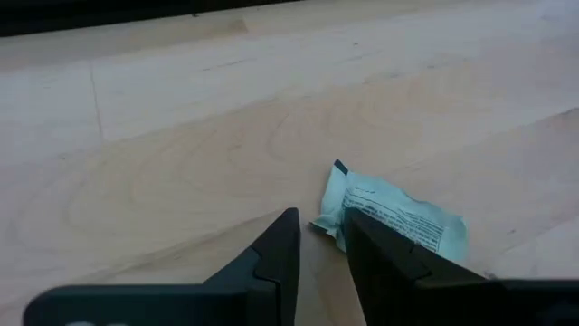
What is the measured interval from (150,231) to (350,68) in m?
0.093

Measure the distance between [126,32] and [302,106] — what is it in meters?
0.073

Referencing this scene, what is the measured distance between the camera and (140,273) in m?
0.080

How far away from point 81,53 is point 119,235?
69 mm

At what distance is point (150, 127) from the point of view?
9.5cm

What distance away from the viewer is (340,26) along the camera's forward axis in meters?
0.128

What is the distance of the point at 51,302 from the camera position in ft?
0.117

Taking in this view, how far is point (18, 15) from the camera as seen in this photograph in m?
0.114

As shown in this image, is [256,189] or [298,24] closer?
[256,189]

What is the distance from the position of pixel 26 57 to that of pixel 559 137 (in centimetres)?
20.6

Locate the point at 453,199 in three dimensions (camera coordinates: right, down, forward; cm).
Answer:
(5.6, 1.2, 10.0)

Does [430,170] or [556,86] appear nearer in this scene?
[430,170]

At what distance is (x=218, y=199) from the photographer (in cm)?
8.9

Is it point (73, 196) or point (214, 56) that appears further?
point (214, 56)

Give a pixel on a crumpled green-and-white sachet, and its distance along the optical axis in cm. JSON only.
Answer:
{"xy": [393, 213], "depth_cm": 9.6}

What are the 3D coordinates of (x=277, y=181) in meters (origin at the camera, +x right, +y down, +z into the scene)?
(-0.005, 0.005, 0.094)

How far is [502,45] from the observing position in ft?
0.452

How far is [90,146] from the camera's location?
0.090 m
